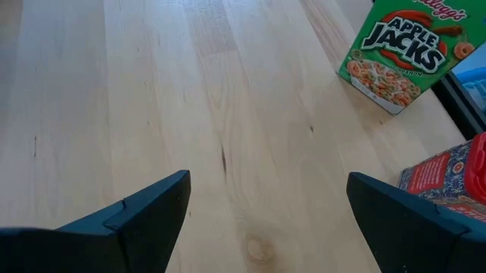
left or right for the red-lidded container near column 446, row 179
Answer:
Right, judging by the image.
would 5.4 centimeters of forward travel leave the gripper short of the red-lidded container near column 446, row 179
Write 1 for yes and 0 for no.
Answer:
0
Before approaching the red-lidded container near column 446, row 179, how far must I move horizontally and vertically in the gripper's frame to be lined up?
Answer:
Move 12.0 centimeters right and 2.3 centimeters down.
